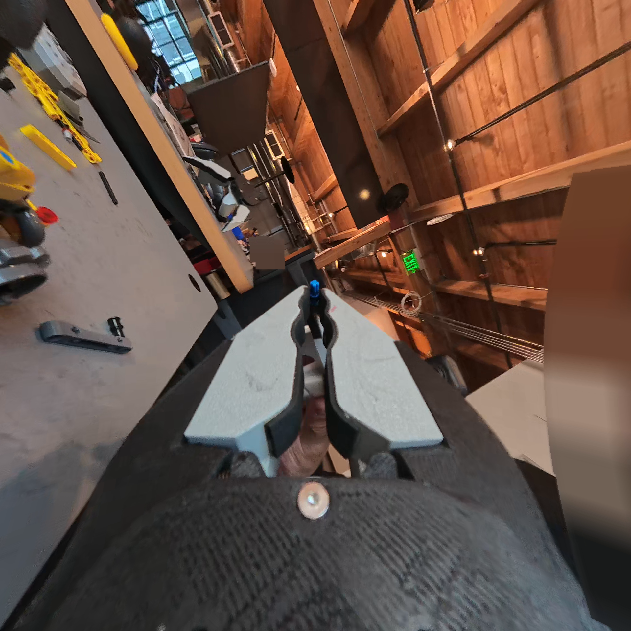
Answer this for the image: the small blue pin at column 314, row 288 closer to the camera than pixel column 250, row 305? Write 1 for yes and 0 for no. 1
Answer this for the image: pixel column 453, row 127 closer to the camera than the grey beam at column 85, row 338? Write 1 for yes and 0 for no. 0
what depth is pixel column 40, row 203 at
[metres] 0.183
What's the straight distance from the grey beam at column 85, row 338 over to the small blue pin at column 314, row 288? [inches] 5.1
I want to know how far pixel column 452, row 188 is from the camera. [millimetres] 3455
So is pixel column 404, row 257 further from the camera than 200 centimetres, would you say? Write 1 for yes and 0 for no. 1
